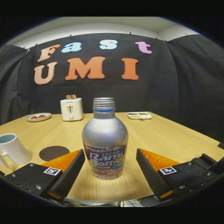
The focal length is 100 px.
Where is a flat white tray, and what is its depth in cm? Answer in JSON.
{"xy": [139, 115], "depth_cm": 69.3}
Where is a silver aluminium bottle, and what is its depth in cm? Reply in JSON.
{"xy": [105, 140], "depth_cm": 12.5}
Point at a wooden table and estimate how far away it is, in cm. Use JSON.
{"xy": [170, 136], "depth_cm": 35.5}
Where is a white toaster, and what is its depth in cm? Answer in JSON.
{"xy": [71, 109], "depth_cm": 66.5}
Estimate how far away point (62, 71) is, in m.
0.829
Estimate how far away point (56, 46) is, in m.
0.759
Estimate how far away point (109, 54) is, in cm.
79.8
